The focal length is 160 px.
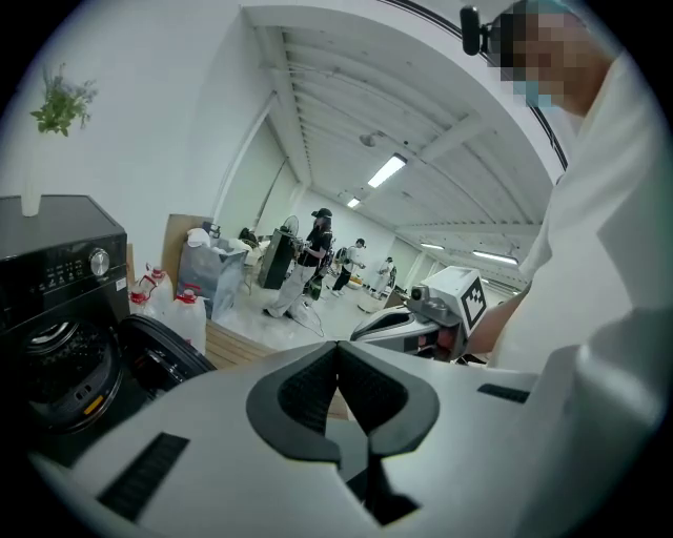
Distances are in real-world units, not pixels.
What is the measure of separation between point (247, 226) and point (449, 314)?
3.469m

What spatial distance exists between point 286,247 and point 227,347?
6.121 feet

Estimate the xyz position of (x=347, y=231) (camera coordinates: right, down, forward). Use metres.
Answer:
(0.349, -1.089, 4.793)

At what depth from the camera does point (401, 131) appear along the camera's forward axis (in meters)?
1.555

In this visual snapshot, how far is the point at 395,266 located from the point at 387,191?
92.22 inches

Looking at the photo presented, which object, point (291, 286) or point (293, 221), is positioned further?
point (293, 221)

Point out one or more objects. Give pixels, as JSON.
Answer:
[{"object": "ribbed white ceiling", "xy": [314, 84]}]

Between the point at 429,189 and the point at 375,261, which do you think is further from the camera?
the point at 375,261

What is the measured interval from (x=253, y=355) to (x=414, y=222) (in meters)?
4.748

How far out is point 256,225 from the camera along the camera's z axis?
10.739 feet

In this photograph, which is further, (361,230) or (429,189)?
(361,230)

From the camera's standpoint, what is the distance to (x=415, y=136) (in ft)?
4.932

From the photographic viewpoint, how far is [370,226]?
15.704 feet

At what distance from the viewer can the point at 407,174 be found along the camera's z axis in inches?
95.17

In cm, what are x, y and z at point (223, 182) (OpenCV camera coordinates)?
(-125.5, -94.6, 142.3)

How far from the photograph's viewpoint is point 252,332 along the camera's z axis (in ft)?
5.250

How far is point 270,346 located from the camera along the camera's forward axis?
155.0 cm

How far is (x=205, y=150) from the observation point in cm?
96.5
